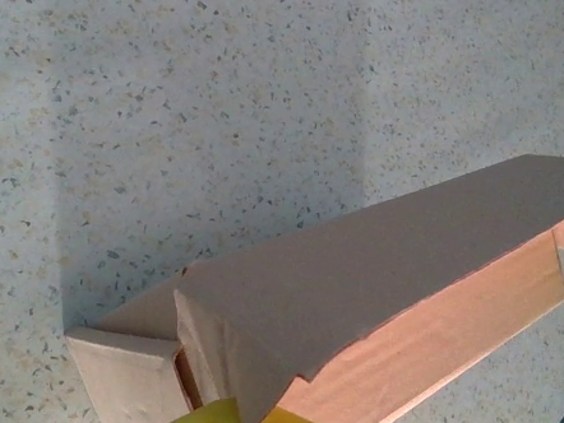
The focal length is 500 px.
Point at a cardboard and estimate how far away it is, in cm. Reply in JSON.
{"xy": [320, 310], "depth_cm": 9.0}
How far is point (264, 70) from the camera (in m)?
0.246
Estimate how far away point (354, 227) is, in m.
0.124
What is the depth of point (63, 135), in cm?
19.1
